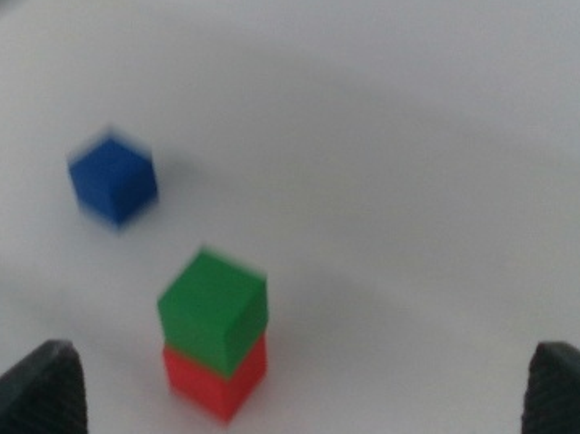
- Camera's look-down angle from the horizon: 49°
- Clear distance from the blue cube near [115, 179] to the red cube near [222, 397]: 15.4cm
